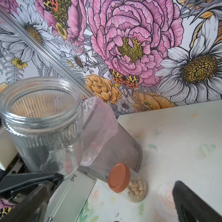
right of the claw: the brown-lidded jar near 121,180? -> Yes
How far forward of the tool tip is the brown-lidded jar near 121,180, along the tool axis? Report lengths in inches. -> 7.4
